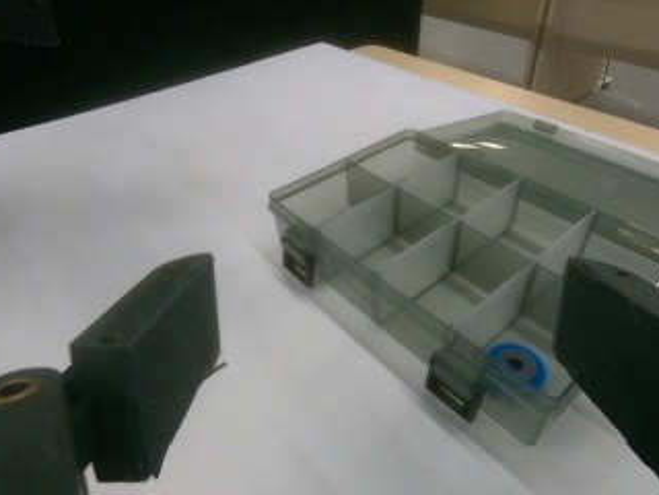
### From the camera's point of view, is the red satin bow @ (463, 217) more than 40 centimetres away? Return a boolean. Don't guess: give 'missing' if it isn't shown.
missing

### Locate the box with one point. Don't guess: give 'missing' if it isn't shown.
(445, 238)

